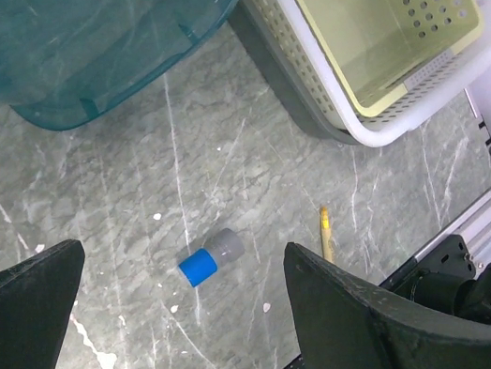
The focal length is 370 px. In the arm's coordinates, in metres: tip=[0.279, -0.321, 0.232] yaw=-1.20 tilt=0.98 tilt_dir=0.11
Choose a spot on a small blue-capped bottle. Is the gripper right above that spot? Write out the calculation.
Small blue-capped bottle: at (221, 250)
Going straight down, the gripper lands at: (119, 238)
Gap right in the picture ~ 0.095 m
Gap up in the picture ~ -0.011 m
Picture right, in the arm's axes = (cos(yaw), sin(yaw)) = (cos(-1.20), sin(-1.20)) = (0.362, -0.932)
Picture up, in the arm's axes = (-sin(yaw), cos(yaw)) = (0.932, 0.362)
Move = gap right * picture right + gap up * picture up = 0.095 * (0.362, -0.932) + (-0.011) * (0.932, 0.362) = (0.024, -0.093) m
Target = tip + move = (0.279, -0.321) + (0.024, -0.093) = (0.303, -0.414) m
Length of the move = sqrt(0.024**2 + (-0.093)**2) = 0.096 m
Lined up (within 0.02 m)? 0.096 >= 0.02, so no
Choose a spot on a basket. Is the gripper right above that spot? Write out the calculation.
Basket: at (434, 84)
Going straight down, the gripper lands at: (119, 238)
Gap right in the picture ~ 0.289 m
Gap up in the picture ~ 0.153 m
Picture right, in the arm's axes = (cos(yaw), sin(yaw)) = (cos(-1.20), sin(-1.20)) = (0.362, -0.932)
Picture up, in the arm's axes = (-sin(yaw), cos(yaw)) = (0.932, 0.362)
Move = gap right * picture right + gap up * picture up = 0.289 * (0.362, -0.932) + 0.153 * (0.932, 0.362) = (0.247, -0.214) m
Target = tip + move = (0.279, -0.321) + (0.247, -0.214) = (0.526, -0.535) m
Length of the move = sqrt(0.247**2 + (-0.214)**2) = 0.327 m
Lined up (within 0.02 m)? 0.327 >= 0.02, so no
